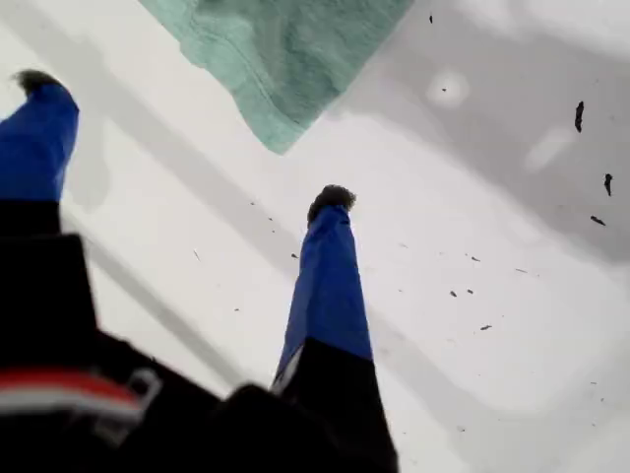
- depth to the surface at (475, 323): 9.9 inches.
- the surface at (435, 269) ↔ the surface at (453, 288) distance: 0.5 inches.
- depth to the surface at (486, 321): 9.7 inches.
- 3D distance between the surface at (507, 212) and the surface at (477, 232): 0.7 inches.
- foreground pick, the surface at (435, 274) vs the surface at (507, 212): The surface at (507, 212).
